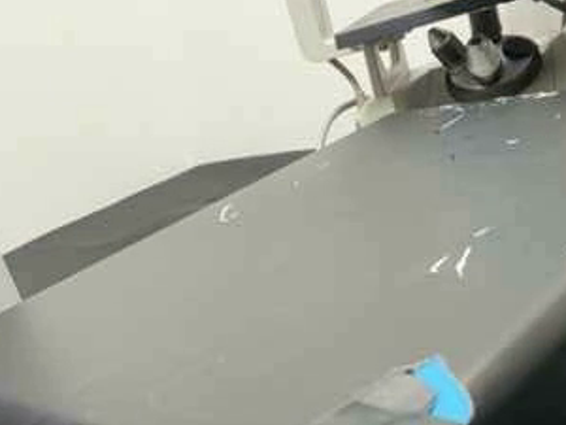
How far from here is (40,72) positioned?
3.264ft

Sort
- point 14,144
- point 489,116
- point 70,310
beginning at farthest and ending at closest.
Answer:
point 14,144
point 489,116
point 70,310

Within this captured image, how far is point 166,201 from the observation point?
0.967m

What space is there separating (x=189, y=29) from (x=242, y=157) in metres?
0.165

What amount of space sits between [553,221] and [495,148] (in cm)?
11.7

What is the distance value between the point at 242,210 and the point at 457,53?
28.2cm

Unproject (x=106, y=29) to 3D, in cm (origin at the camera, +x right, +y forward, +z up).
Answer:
(-21.1, 105.2, 21.7)

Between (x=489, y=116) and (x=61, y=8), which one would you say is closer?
(x=489, y=116)

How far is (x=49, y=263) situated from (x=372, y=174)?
54.1 cm

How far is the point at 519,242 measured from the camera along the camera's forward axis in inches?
10.71

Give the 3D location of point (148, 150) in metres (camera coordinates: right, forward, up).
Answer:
(-0.170, 1.085, 0.077)

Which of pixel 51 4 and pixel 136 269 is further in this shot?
pixel 51 4

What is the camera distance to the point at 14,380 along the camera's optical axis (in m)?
0.274

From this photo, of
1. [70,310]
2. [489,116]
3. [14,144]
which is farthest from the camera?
[14,144]

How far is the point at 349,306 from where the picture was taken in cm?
26.0

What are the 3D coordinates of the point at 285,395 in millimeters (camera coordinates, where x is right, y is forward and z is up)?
(1, 215, -48)

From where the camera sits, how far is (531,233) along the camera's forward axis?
277 mm

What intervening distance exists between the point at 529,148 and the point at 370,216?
0.087 m

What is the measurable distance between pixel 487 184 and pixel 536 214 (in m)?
0.051

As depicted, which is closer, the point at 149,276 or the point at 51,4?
the point at 149,276

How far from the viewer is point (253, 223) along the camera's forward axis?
380mm

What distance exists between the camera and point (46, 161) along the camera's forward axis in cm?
99.5

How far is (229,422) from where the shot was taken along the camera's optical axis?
0.691ft
